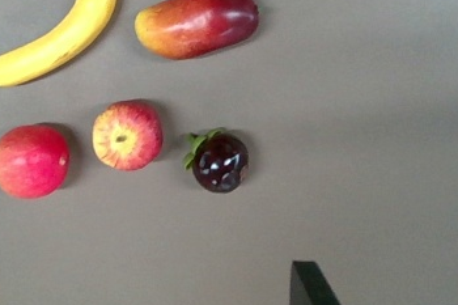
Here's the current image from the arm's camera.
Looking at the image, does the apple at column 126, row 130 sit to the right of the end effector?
no
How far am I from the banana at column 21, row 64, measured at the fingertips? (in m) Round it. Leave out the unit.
0.40
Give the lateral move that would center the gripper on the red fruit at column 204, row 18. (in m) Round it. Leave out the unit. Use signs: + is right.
0.04
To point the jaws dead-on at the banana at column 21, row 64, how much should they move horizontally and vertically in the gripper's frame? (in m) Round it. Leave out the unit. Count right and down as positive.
(-0.15, -0.06)
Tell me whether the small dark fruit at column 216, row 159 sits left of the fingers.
no
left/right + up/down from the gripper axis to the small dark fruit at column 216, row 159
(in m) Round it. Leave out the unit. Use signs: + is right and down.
(0.05, 0.03)
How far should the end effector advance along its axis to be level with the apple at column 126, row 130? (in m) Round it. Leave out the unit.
0.33
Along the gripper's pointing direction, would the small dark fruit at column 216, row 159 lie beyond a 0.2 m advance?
yes
